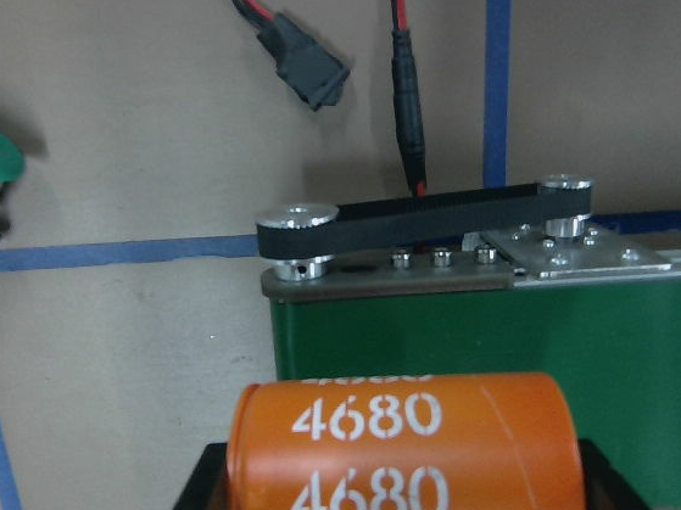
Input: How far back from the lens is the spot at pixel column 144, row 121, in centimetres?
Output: 23.5
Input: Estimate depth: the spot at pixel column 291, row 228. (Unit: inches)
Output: 7.0
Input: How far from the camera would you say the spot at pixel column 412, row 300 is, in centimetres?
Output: 18.3
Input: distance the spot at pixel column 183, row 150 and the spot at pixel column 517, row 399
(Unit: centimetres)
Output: 16.8
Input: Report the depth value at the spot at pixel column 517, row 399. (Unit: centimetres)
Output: 13.8
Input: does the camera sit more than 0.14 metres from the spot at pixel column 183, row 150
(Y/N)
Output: Y.
